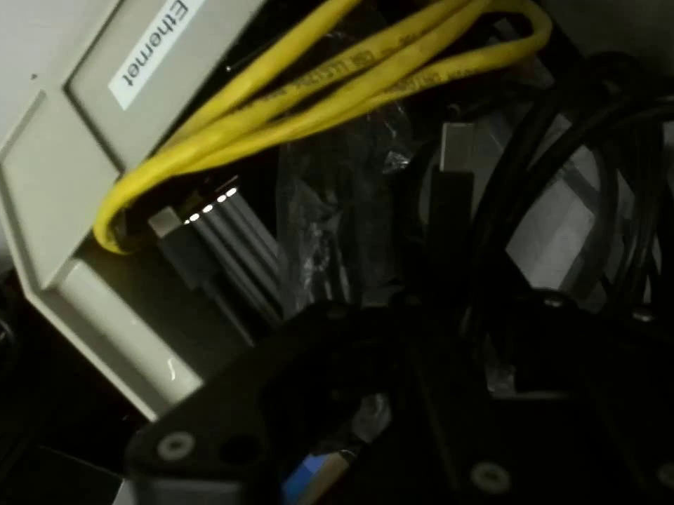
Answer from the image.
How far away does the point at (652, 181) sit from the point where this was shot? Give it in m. Approximately 0.17 m.
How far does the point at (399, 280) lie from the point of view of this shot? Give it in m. Approximately 0.15 m.
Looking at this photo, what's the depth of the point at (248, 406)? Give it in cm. Approximately 9 cm.
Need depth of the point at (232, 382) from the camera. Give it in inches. Approximately 4 in.
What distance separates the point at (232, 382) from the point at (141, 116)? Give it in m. Approximately 0.10 m.
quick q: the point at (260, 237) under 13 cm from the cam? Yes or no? No.
